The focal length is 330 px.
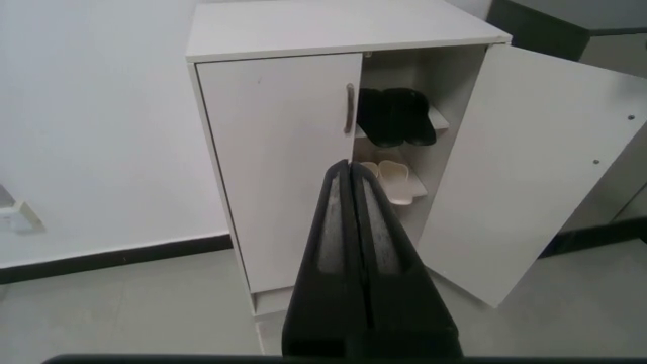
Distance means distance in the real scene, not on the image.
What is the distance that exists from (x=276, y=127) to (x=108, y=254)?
79.2 centimetres

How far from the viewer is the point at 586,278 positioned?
1.064 metres

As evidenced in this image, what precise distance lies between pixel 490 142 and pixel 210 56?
19.41 inches

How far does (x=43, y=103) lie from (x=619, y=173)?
1.377m

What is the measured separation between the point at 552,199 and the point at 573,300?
65.2 cm

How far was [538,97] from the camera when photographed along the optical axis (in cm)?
51.6

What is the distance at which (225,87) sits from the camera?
449 millimetres

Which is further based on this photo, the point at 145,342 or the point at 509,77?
the point at 145,342

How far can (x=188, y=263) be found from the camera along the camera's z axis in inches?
40.95

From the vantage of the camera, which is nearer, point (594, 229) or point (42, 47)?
point (42, 47)

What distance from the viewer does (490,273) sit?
75.7cm

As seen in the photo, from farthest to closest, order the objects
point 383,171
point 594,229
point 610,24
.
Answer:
1. point 594,229
2. point 383,171
3. point 610,24

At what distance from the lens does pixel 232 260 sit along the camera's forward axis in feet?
3.441

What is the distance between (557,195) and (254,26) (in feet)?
1.894

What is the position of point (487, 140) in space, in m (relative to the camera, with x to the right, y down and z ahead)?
(0.302, -0.083, 0.606)

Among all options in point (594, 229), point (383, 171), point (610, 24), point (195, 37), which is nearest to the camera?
point (195, 37)

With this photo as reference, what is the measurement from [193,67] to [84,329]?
861 mm

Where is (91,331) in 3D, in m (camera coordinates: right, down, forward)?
(-0.623, 0.394, 0.886)

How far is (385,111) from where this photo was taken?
0.681 m

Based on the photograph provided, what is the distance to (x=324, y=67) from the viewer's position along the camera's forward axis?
0.468 m

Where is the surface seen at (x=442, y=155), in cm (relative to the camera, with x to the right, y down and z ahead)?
(26.2, -6.6, 72.8)

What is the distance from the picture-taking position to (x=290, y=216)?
65.9 centimetres
